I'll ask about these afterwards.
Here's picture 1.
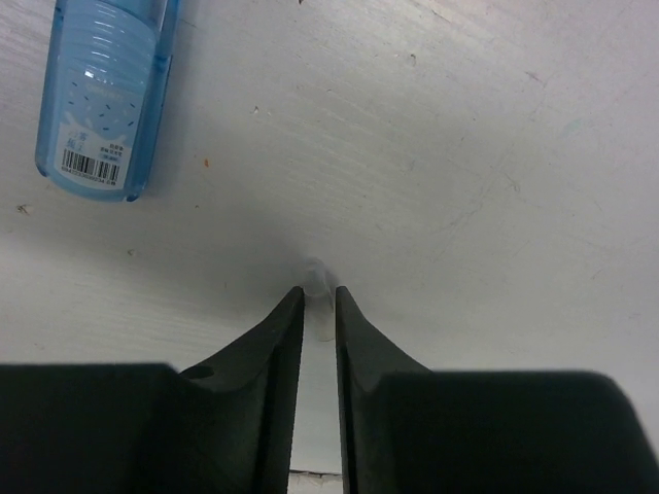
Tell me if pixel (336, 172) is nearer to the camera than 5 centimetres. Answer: nope
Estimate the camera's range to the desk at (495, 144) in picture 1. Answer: 13.0 centimetres
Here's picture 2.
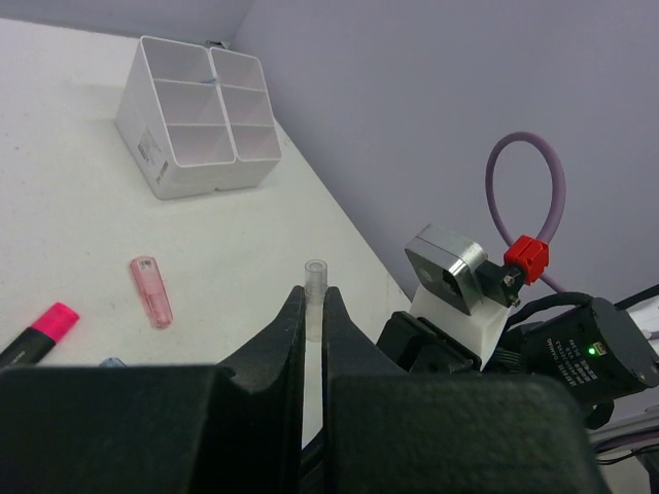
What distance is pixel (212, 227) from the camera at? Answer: 55.6 centimetres
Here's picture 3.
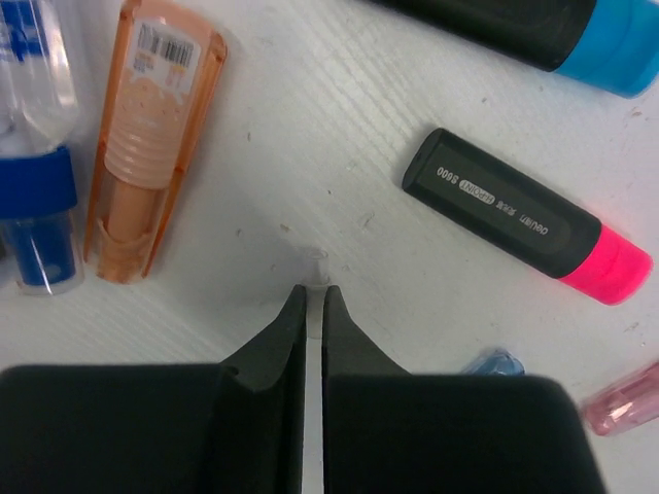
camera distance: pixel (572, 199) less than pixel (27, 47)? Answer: nope
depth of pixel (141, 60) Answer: 10.1 centimetres
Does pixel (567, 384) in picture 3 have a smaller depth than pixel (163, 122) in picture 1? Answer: nope
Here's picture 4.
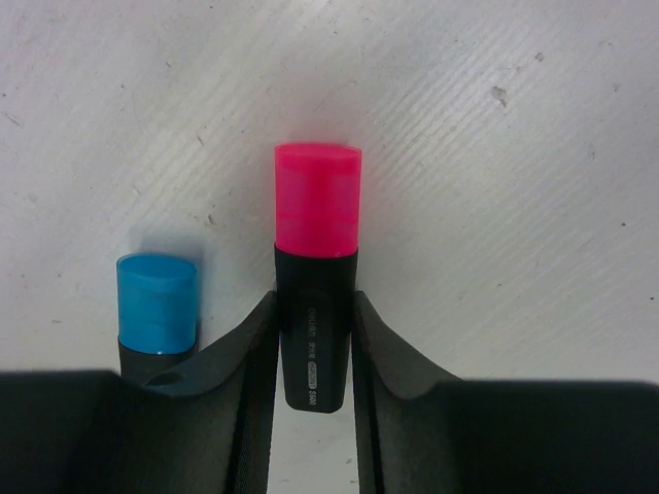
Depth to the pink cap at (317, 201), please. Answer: 11.4 centimetres
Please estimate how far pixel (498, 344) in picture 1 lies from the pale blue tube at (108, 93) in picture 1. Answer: 17.4 centimetres
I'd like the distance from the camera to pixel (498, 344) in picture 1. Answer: 18.2 centimetres
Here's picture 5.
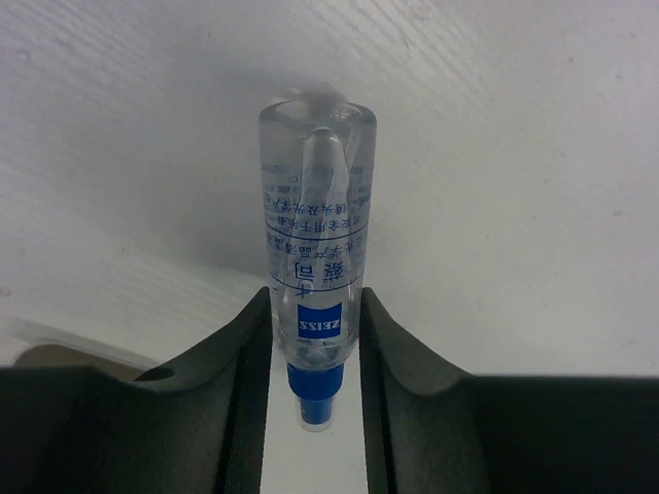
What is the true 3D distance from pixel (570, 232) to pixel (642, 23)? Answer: 8.0 centimetres
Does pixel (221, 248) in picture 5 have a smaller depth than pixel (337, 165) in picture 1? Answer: nope
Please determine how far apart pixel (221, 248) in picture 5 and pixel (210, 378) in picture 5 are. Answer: 8.6 centimetres
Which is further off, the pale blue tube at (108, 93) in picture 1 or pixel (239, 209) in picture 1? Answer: pixel (239, 209) in picture 1
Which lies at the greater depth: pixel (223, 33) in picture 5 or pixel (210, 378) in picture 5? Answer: pixel (223, 33) in picture 5
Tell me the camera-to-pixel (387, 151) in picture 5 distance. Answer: 13.9 centimetres
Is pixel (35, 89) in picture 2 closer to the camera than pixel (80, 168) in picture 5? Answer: nope
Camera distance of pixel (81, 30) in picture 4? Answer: 11.0 centimetres
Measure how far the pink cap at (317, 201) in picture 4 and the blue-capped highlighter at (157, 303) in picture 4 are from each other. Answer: 6.5 centimetres
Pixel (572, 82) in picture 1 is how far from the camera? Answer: 12.3 centimetres
